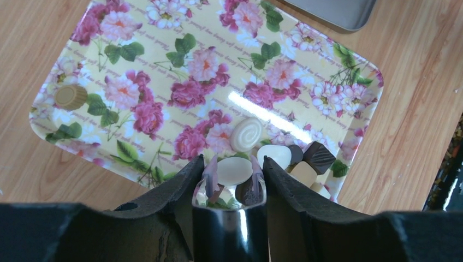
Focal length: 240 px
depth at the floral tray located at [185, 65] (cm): 23.5
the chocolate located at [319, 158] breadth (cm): 2.8
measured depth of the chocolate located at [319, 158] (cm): 24.0
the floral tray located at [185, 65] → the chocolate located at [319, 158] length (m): 0.163
